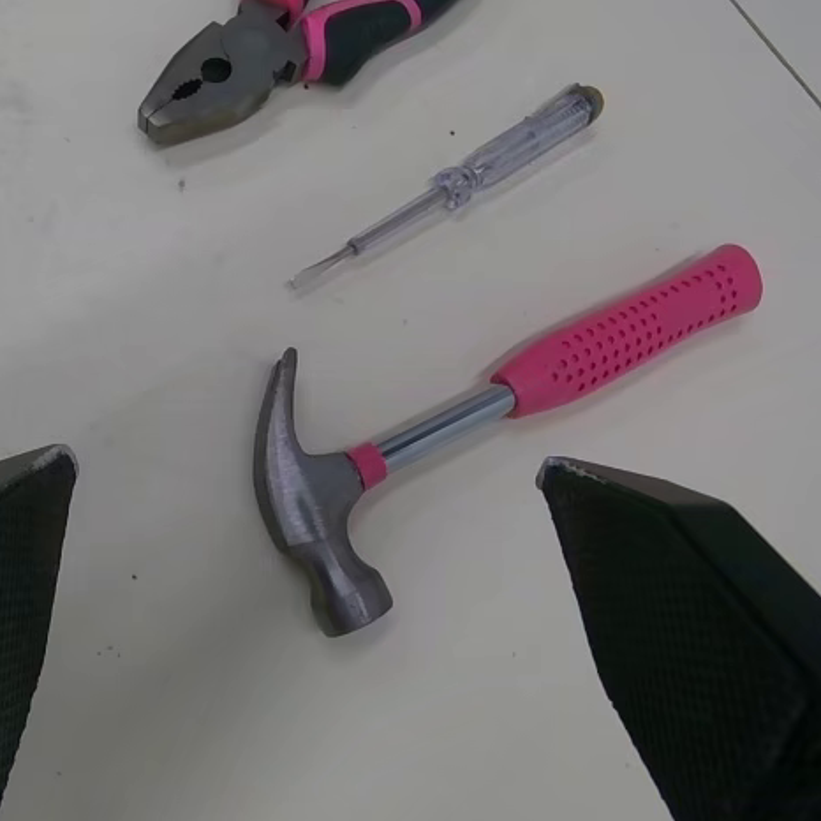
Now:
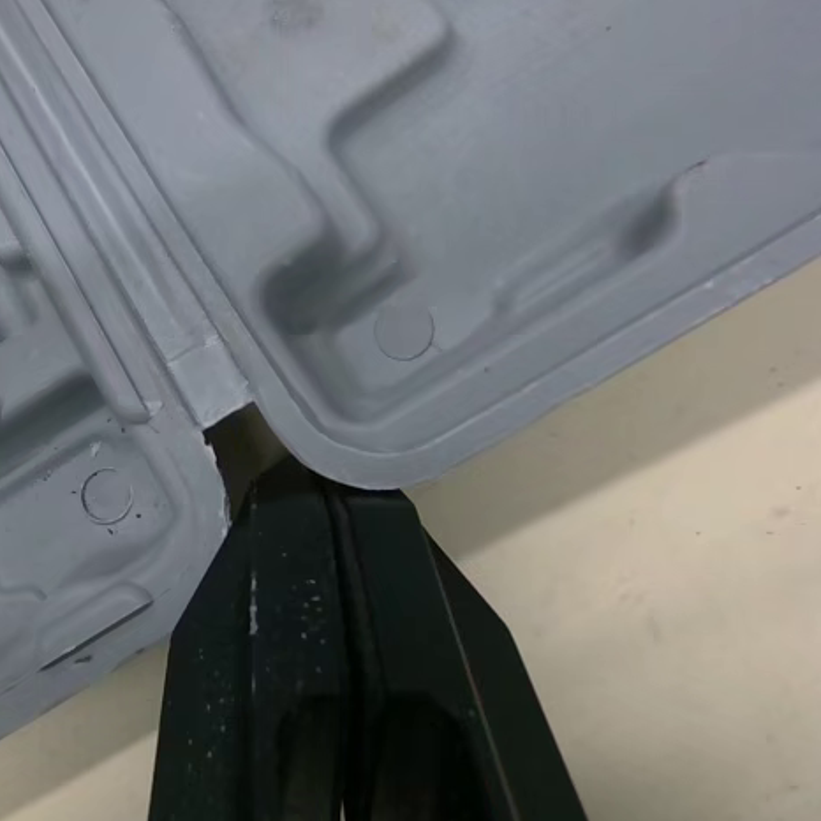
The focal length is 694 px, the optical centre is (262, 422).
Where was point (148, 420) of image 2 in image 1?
out of view
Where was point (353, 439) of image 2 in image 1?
out of view
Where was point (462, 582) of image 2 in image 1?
on the gripper
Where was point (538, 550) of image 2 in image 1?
out of view
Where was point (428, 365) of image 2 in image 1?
out of view
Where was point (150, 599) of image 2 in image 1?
out of view
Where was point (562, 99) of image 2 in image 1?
out of view
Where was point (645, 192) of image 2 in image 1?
out of view
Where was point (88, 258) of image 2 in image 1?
out of view
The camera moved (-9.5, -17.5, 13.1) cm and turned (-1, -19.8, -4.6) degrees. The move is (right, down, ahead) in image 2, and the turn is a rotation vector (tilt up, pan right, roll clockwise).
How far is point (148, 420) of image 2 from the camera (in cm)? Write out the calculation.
Match in image 1: out of view, so can't triangulate
Estimated depth ~ 8.6 cm
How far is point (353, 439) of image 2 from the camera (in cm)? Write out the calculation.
Match in image 1: out of view, so can't triangulate
Estimated depth ~ 8.2 cm
